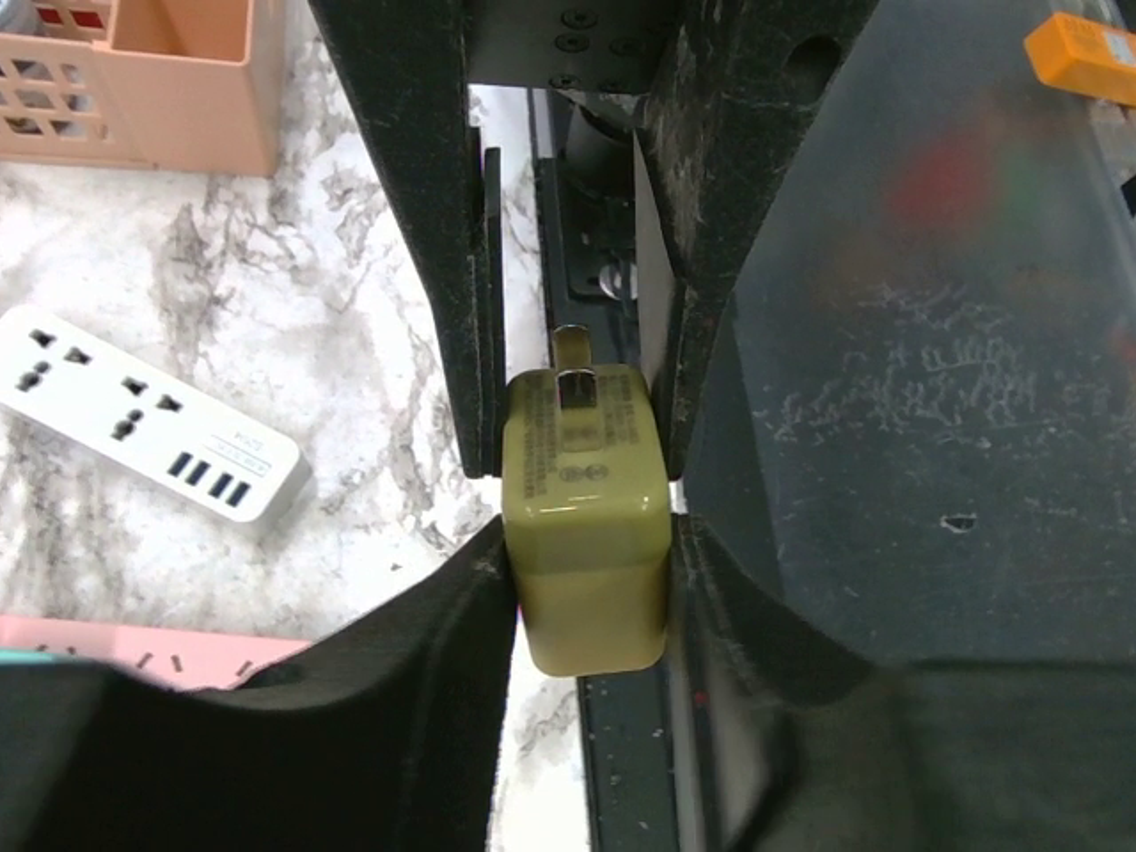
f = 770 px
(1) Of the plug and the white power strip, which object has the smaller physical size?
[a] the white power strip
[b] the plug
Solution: b
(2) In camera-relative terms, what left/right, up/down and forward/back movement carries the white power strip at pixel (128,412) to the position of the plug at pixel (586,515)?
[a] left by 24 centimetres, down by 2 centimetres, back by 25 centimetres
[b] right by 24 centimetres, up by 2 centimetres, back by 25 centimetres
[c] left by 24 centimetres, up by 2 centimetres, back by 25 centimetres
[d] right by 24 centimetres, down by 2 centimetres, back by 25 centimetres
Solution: d
